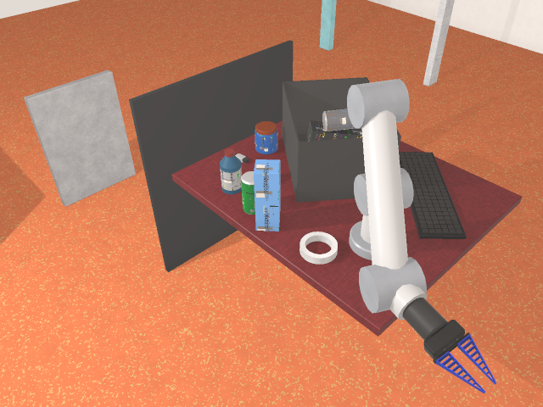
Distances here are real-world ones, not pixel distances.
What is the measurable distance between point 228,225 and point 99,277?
611mm

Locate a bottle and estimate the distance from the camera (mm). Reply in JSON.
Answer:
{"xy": [231, 173], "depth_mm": 1501}

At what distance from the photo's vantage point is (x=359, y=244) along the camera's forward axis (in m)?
1.320

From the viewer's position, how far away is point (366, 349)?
180.9 cm

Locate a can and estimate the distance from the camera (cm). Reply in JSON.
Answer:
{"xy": [336, 120], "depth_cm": 156.3}

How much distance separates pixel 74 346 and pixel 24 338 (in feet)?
0.683

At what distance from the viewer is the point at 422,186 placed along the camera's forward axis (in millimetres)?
1549

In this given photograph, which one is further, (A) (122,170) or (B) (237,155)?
(A) (122,170)

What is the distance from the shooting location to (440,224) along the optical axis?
1.409 metres

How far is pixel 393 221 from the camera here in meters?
1.099

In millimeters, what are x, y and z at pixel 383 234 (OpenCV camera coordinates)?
(253, 70, 1098)

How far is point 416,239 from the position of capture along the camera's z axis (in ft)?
4.538

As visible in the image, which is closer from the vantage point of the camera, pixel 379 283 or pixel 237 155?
pixel 379 283

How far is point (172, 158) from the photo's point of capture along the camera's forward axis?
72.23 inches

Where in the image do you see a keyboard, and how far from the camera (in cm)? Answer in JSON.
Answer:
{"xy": [431, 197], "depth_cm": 150.2}

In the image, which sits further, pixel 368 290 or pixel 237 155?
pixel 237 155

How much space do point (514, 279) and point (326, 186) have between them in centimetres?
111.0

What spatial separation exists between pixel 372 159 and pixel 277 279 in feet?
3.481

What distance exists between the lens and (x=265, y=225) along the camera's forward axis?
1404 millimetres

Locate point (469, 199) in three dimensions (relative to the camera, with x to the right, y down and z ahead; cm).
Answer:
(62.1, -1.2, 152.0)
